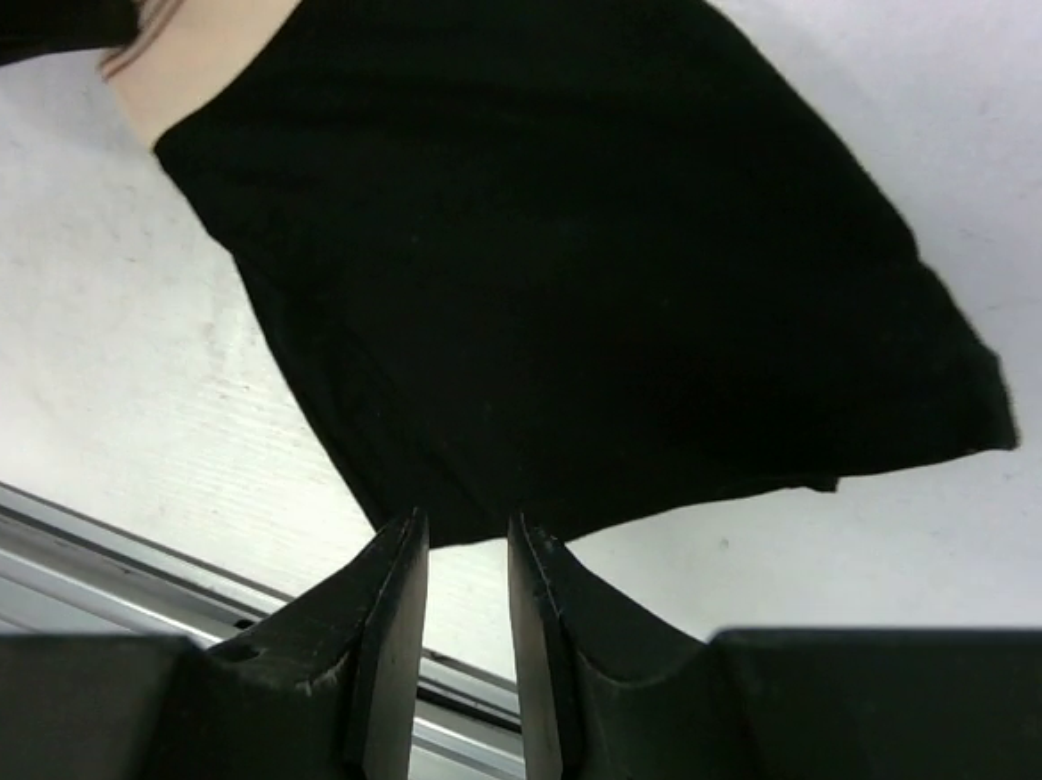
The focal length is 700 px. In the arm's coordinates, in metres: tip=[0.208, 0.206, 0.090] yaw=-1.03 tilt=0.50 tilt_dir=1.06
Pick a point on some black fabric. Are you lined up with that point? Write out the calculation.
Black fabric: pixel (572, 275)
Going straight down, the gripper lands at: (526, 375)
Gap right in the image ≈ 0.012 m
Gap up in the image ≈ 0.033 m
Image right, in the arm's axes = (cos(yaw), sin(yaw)) = (cos(-1.03), sin(-1.03)) = (0.515, -0.857)
Image up, in the arm's axes = (-sin(yaw), cos(yaw)) = (0.857, 0.515)
Move = gap right × image right + gap up × image up = 0.012 × (0.515, -0.857) + 0.033 × (0.857, 0.515) = (0.034, 0.007) m
Target = tip + move = (0.208, 0.206) + (0.034, 0.007) = (0.242, 0.213) m
Distance to move = √(0.034² + 0.007²) = 0.035 m
Lined up (within 0.02 m)? 0.035 ≥ 0.02, so no
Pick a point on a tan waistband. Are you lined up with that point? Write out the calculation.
Tan waistband: pixel (196, 45)
Going straight down, the gripper lands at: (526, 375)
Gap right in the image ≈ -0.105 m
Gap up in the image ≈ 0.095 m
Image right, in the arm's axes = (cos(yaw), sin(yaw)) = (cos(-1.03), sin(-1.03)) = (0.515, -0.857)
Image up, in the arm's axes = (-sin(yaw), cos(yaw)) = (0.857, 0.515)
Move = gap right × image right + gap up × image up = -0.105 × (0.515, -0.857) + 0.095 × (0.857, 0.515) = (0.027, 0.139) m
Target = tip + move = (0.208, 0.206) + (0.027, 0.139) = (0.235, 0.345) m
Distance to move = √(0.027² + 0.139²) = 0.142 m
Lined up (within 0.02 m)? 0.142 ≥ 0.02, so no
